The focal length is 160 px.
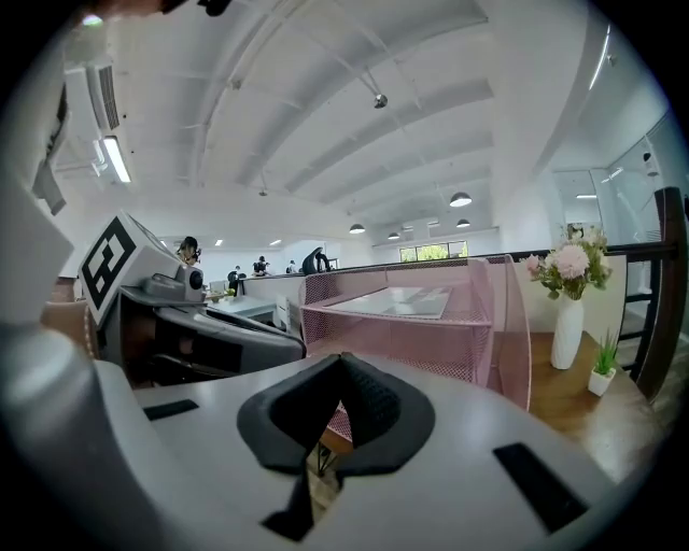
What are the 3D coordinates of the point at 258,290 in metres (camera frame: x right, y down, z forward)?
(-1.067, 0.227, 1.945)

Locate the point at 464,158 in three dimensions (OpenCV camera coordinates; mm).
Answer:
(2983, -2777, 2928)

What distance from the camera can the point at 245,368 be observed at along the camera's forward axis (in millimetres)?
95

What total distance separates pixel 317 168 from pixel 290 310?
377.4cm

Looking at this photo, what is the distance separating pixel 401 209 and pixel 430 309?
6.22m

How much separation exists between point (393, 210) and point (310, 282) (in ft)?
20.14

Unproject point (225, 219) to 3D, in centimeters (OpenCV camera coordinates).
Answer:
(-326.0, -149.4, 386.3)

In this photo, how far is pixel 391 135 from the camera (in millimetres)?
2670

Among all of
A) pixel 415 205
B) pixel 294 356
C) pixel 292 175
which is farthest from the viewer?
pixel 415 205

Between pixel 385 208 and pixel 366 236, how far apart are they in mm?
1274

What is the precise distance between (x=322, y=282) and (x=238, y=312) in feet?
4.41

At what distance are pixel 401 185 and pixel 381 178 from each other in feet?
2.51

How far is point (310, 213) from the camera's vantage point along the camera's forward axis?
518.7cm

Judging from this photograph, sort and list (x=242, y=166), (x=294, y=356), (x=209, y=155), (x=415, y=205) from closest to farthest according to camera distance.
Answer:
1. (x=294, y=356)
2. (x=209, y=155)
3. (x=242, y=166)
4. (x=415, y=205)

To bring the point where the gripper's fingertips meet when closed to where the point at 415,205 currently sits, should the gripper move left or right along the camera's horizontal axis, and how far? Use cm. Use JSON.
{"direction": "right", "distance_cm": 258.4}

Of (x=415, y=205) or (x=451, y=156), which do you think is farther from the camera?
(x=415, y=205)

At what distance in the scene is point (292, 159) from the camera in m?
3.20

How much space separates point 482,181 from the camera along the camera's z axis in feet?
11.49

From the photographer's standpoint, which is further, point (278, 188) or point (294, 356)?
point (278, 188)

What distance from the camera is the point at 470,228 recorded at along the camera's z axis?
478.2 cm

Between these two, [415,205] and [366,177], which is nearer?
[366,177]

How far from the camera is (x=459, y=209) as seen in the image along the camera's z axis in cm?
489.5

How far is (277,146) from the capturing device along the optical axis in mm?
2588

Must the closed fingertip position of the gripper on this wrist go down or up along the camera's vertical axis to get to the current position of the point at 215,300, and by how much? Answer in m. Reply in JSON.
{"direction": "down", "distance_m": 0.337}

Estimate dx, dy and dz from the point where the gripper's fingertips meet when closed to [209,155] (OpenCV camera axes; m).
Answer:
(-2.589, -2.342, 2.121)

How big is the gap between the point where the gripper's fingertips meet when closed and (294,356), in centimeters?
3.5

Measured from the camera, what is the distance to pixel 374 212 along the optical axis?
5.80 m
